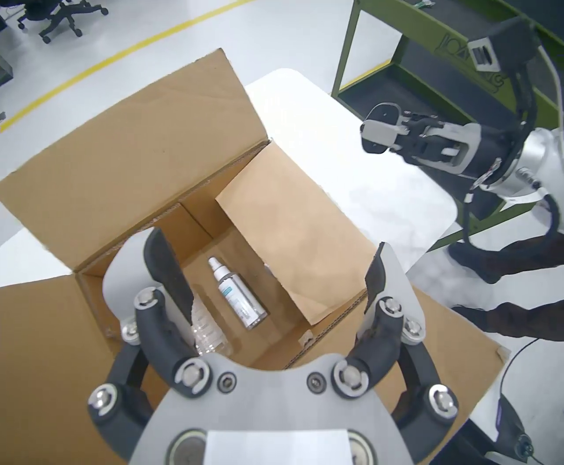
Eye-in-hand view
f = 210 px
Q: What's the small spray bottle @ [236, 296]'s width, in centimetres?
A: Looks like 4.0 cm.
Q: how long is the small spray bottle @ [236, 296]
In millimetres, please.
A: Around 144 mm, longest side.
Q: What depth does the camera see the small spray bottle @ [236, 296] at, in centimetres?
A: Roughly 34.9 cm.
